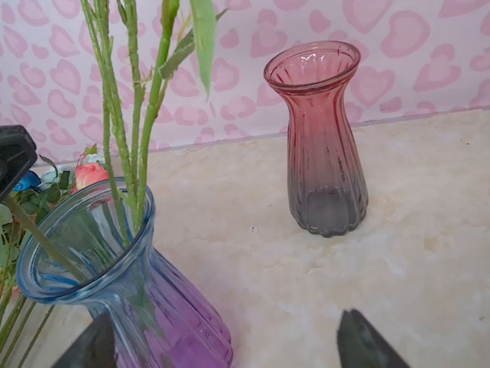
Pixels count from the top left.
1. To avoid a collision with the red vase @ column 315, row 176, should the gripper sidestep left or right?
left
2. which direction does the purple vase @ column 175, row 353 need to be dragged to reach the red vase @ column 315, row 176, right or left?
right
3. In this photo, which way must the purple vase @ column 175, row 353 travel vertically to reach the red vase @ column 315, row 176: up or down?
up
